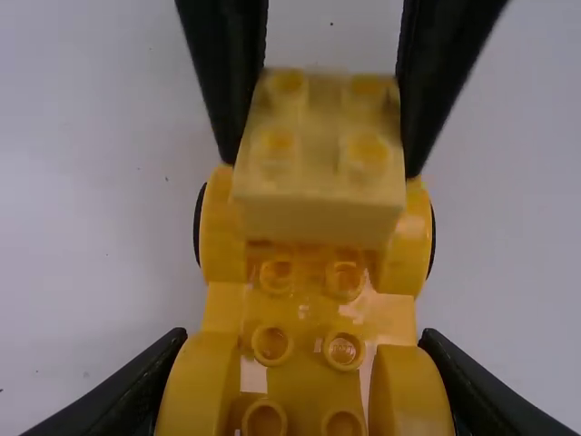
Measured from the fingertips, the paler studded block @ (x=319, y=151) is 5.4cm away.
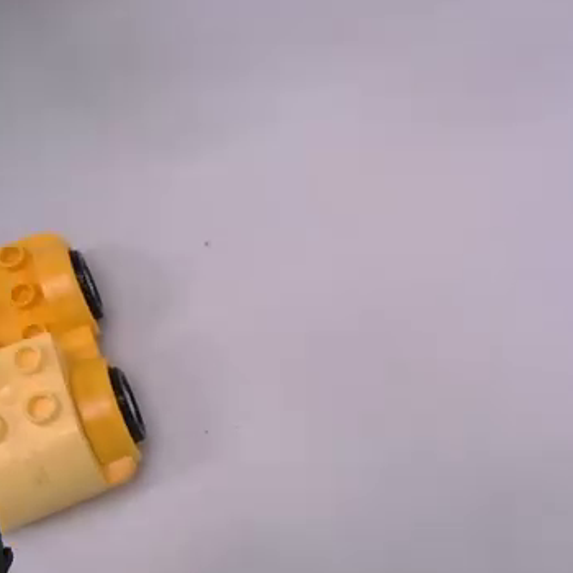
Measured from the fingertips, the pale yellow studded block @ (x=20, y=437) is 12.4cm away.
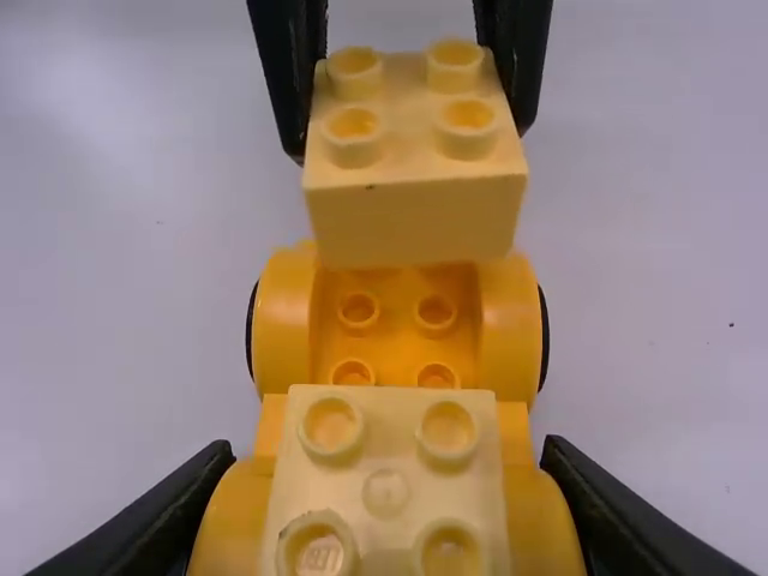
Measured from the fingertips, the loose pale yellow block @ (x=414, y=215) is 5.2cm away.
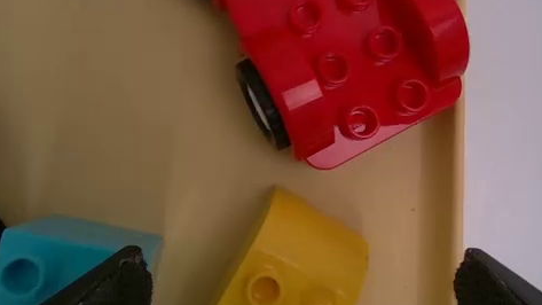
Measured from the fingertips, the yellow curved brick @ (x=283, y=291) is 2.0cm away.
